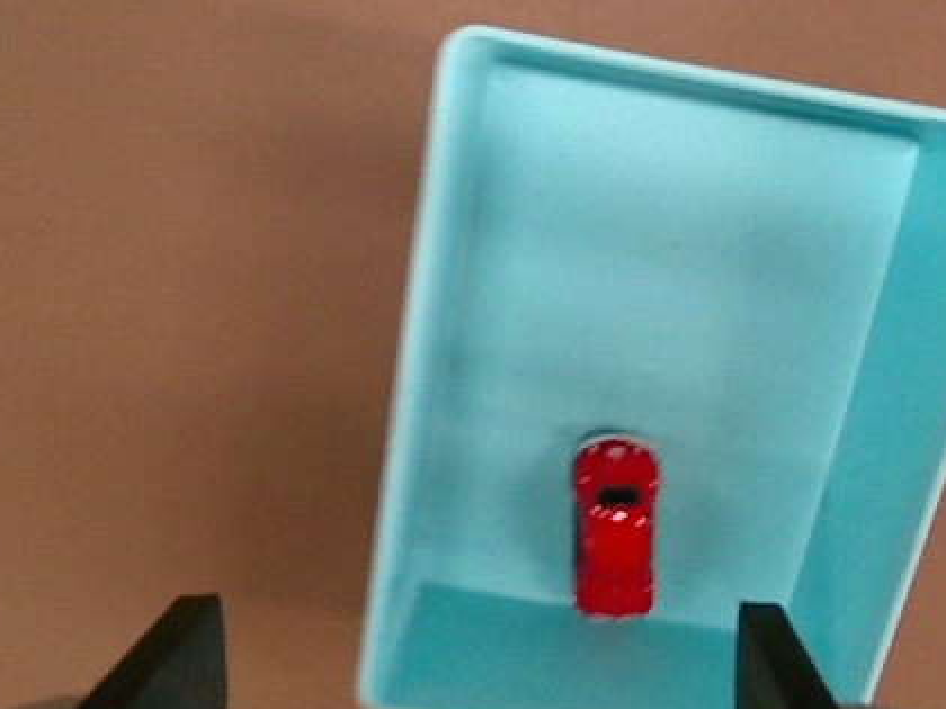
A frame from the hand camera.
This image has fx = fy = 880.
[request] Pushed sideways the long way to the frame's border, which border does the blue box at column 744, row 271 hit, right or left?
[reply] left
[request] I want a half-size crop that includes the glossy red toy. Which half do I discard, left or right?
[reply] left
